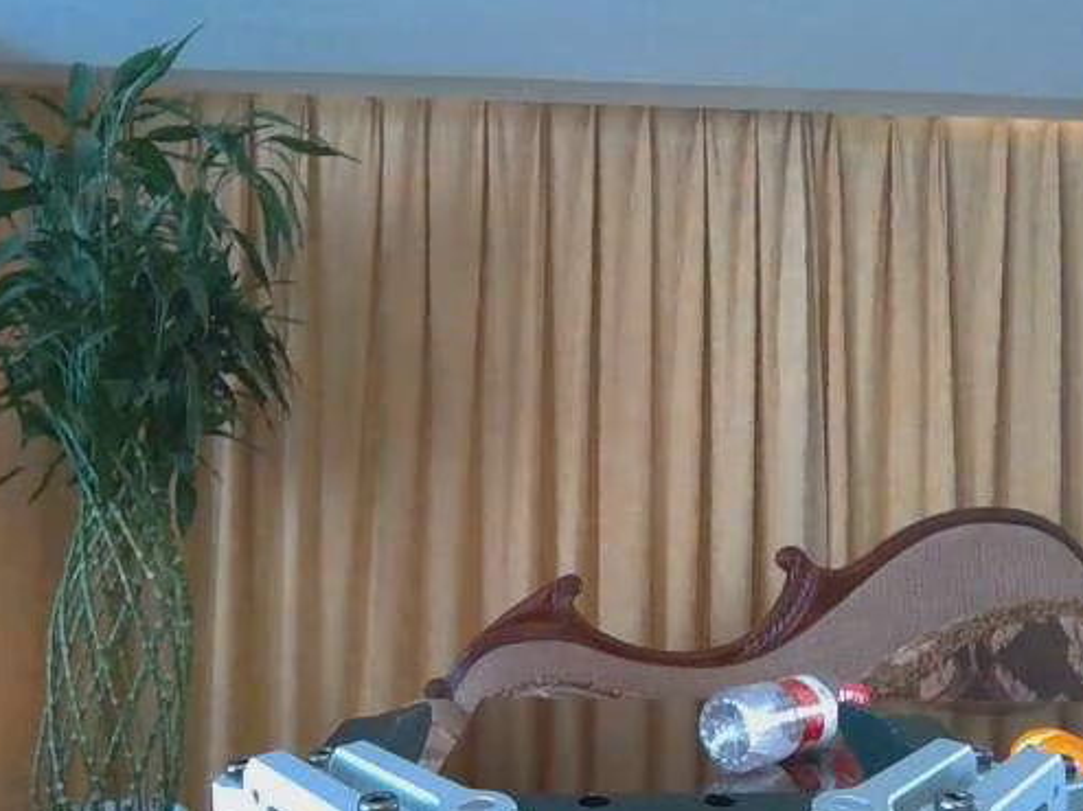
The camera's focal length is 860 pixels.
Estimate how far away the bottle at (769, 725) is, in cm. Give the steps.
Physical size ~ 6.0 cm
Opposite edges: (759, 683), (778, 760)
Apparent size = sqrt((778 - 759)**2 + (760 - 683)**2) = 79 px
Depth = focal length * physical size / apparent size = 860 * 6.0 / 79 = 65.3 cm
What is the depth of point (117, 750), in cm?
201.1
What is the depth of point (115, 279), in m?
1.809
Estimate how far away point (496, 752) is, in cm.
71.0
